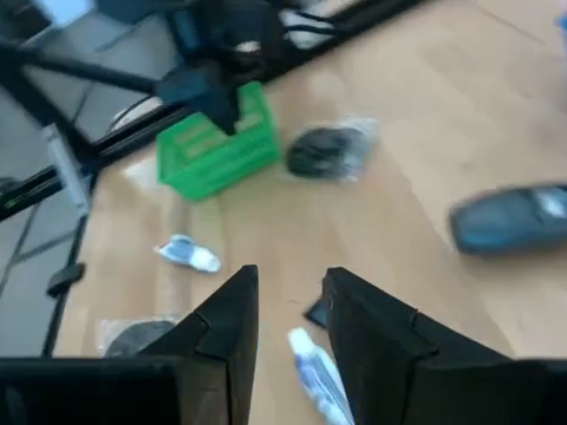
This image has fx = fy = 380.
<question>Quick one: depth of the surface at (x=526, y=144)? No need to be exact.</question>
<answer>34 centimetres.</answer>
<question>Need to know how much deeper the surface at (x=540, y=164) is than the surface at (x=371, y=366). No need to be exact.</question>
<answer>25 centimetres.</answer>
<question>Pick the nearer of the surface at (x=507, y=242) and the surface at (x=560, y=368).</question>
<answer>The surface at (x=560, y=368).</answer>
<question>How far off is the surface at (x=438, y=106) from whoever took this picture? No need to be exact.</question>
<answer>41 centimetres.</answer>
